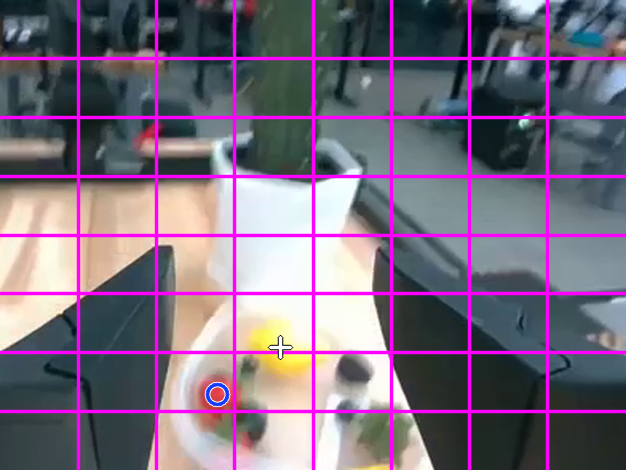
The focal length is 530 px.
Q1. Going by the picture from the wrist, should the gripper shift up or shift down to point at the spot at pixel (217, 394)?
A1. down

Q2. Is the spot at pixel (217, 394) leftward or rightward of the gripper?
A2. left

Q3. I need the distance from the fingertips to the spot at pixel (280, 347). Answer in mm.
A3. 320

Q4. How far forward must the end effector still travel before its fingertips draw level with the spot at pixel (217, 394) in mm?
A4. 189

